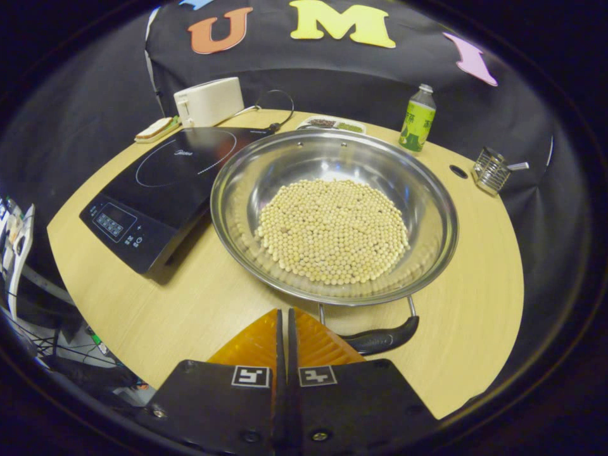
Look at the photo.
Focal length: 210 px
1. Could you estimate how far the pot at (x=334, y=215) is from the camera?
~26.4 cm
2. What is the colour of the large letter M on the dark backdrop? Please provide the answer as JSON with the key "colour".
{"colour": "yellow"}
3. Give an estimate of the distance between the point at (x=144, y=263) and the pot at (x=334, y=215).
~23.3 cm
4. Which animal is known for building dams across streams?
The beaver
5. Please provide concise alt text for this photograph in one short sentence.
A wide-angle view from a gripper facing a cooking setup on a wooden table.
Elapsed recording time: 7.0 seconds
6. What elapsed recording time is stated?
The stated elapsed recording time is 7.0 seconds.
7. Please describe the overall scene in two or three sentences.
A metal pan holding many small, round, pale beans rests on a light wooden table, with a black induction cooker to its left. A toaster, a bottle with a green label and a metal mesh container are also on the table. Dark fabric decorated with colourful letters hangs behind it, and the gripper's fingers are visible in the foreground.
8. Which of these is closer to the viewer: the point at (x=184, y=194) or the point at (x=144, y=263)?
the point at (x=144, y=263)
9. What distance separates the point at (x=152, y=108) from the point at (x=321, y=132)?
~83.4 cm
